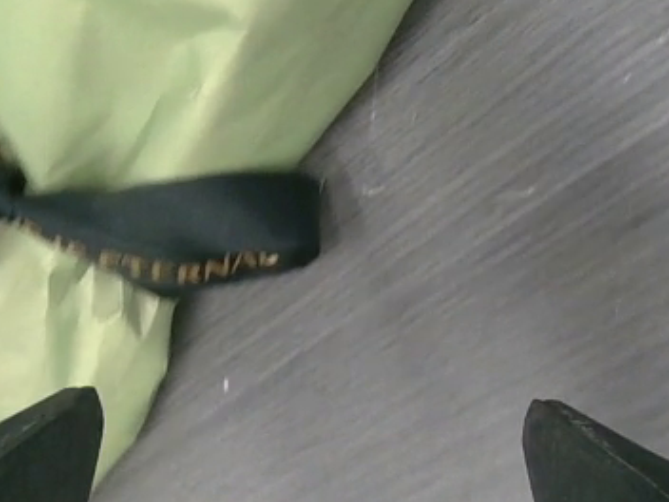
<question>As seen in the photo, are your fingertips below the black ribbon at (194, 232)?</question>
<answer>yes</answer>
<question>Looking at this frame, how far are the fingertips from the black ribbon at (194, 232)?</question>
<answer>9.4 centimeters</answer>
